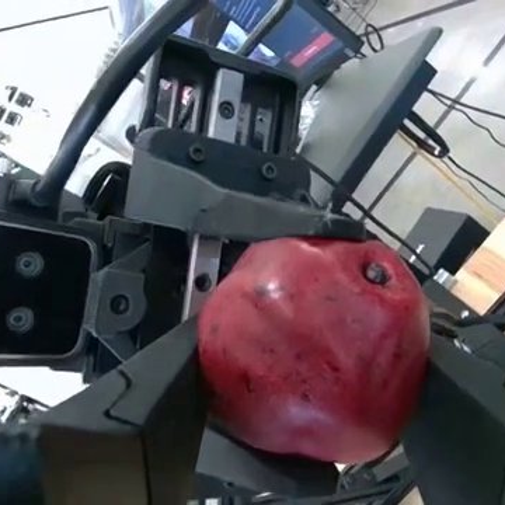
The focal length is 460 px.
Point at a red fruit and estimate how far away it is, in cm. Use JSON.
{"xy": [313, 344], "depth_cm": 7.7}
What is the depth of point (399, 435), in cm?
8.5
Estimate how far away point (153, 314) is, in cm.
15.2
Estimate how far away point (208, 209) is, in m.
0.121
